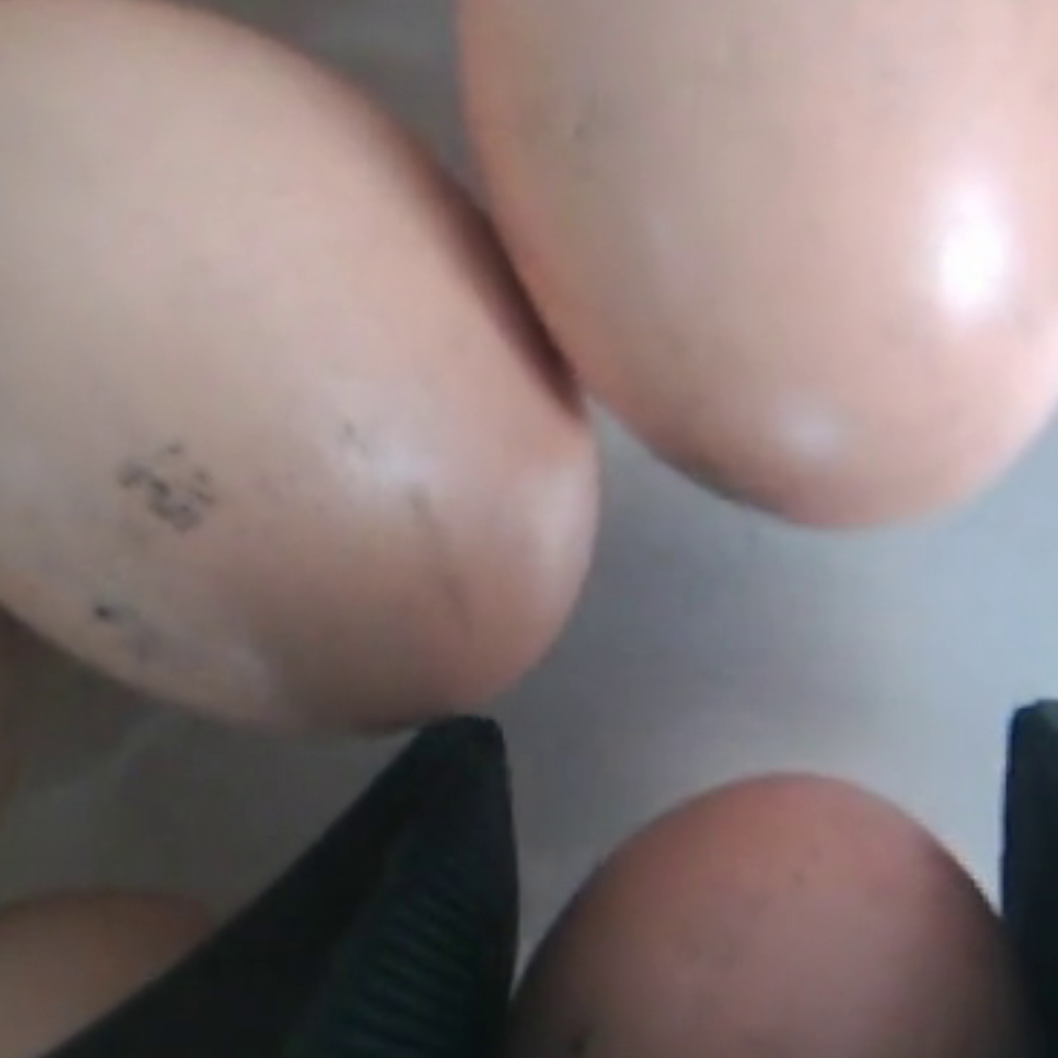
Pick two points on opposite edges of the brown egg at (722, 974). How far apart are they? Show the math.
Physical size ≈ 3.2 cm
Edges: (530, 974), (1016, 974)
Apparent size = 1016 - 530 = 486 px
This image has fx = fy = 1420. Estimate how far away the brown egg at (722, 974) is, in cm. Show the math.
Distance from the camera = focal length × physical size / apparent size = 1420 × 3.2 / 486 = 9.3 cm
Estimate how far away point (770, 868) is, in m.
0.093
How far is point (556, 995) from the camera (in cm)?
9.3
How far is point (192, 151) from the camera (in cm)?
8.5
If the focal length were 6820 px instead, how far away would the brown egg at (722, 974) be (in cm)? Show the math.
Distance from the camera = focal length × physical size / apparent size = 6820 × 3.2 / 486 = 44.9 cm
